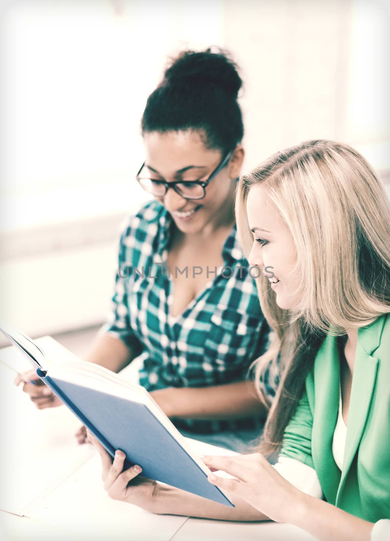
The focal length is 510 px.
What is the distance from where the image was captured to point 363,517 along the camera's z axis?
0.94m

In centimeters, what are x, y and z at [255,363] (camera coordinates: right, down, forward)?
(16, 25, 134)

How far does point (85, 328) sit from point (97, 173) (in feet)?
2.80

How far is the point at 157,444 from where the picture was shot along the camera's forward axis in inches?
31.7

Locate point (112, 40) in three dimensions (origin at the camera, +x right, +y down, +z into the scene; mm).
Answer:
(-412, -1155, 2533)

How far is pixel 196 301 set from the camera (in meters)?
1.37

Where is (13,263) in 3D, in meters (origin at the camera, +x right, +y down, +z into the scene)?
(-0.88, -0.03, 2.46)

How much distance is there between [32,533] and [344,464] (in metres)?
0.58

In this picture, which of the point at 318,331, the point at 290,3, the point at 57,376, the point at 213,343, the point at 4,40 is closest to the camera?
the point at 57,376

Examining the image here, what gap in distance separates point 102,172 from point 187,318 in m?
1.66

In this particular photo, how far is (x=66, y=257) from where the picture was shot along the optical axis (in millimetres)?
2572

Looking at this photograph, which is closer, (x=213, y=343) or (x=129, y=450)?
(x=129, y=450)

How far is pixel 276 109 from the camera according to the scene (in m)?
3.01

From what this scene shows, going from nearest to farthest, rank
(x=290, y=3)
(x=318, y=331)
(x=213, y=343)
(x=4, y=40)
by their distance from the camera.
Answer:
(x=318, y=331), (x=213, y=343), (x=4, y=40), (x=290, y=3)

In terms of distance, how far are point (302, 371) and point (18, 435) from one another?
2.18 ft

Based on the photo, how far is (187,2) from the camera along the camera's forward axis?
2.57 m

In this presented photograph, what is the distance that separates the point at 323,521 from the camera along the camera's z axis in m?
0.82

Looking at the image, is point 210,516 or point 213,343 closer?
point 210,516

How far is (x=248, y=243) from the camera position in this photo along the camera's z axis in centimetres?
109

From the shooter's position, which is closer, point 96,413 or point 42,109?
point 96,413

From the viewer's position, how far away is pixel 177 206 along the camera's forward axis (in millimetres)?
1272

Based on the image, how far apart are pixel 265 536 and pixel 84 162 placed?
223 centimetres

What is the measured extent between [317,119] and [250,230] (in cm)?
234
